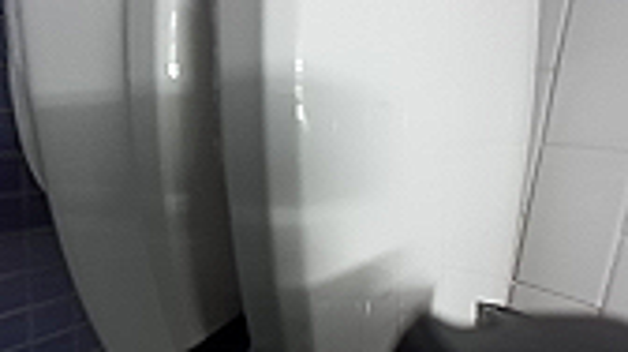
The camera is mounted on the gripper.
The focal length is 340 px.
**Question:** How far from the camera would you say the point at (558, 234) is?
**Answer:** 14.4 inches

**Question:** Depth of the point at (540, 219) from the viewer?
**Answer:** 14.9 inches

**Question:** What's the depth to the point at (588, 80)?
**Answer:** 13.9 inches

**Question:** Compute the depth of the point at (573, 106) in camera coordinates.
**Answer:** 14.2 inches

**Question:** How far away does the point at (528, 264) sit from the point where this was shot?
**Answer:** 15.1 inches

